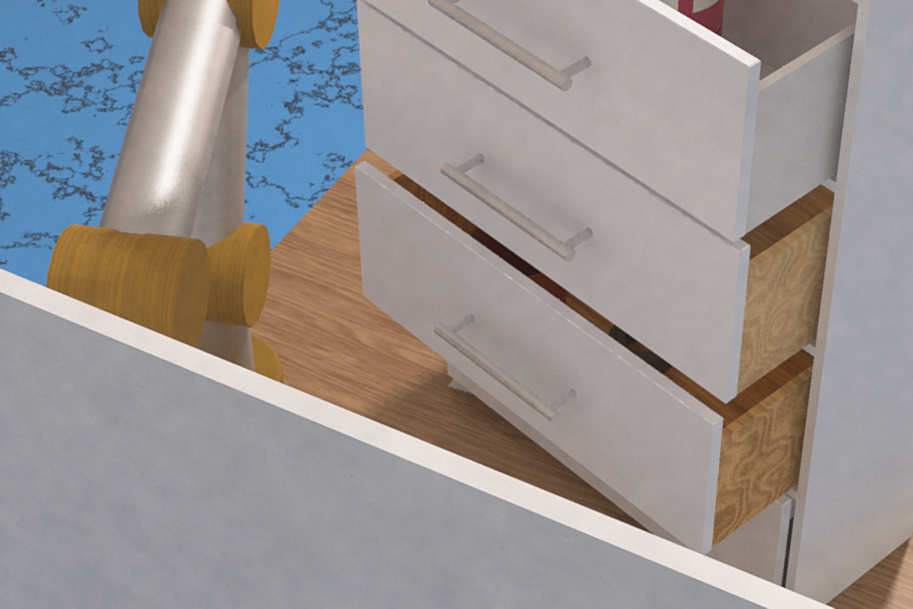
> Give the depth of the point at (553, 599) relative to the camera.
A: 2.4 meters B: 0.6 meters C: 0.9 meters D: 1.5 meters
D: 1.5 meters
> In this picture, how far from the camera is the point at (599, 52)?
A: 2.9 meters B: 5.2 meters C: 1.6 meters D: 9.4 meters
C: 1.6 meters
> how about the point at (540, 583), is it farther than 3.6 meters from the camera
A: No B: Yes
A: No
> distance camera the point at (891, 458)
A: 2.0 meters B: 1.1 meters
A: 2.0 meters
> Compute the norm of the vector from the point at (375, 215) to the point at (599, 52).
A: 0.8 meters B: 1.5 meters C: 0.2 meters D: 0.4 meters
D: 0.4 meters
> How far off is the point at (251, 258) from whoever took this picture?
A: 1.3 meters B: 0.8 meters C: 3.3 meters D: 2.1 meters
D: 2.1 meters
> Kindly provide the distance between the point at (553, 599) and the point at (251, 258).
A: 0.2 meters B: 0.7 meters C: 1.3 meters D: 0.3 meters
B: 0.7 meters
